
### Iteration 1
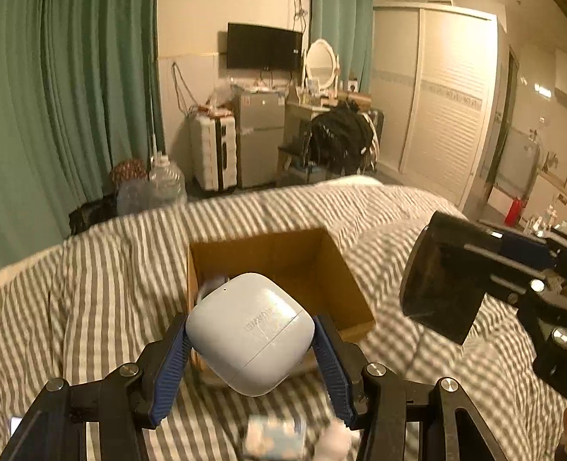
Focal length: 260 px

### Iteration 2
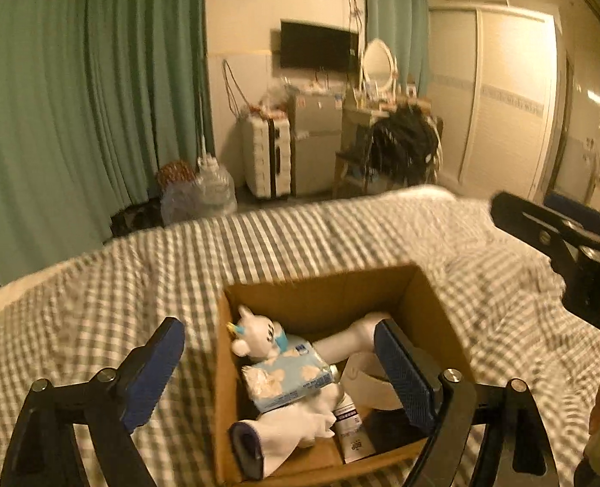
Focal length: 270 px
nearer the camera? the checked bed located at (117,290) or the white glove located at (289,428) The white glove.
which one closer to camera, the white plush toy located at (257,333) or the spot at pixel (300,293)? The white plush toy located at (257,333).
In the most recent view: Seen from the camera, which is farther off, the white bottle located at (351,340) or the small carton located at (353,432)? The white bottle.
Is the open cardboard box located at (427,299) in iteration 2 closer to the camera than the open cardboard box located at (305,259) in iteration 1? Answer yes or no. Yes.
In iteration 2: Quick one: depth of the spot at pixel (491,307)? 0.305 meters.
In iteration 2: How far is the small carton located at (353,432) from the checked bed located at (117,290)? 0.325 meters.
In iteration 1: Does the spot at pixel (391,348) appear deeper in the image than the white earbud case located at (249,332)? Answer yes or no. Yes.
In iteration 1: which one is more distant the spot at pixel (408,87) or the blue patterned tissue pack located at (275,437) The spot at pixel (408,87).
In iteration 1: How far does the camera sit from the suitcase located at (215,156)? 1.867 meters.
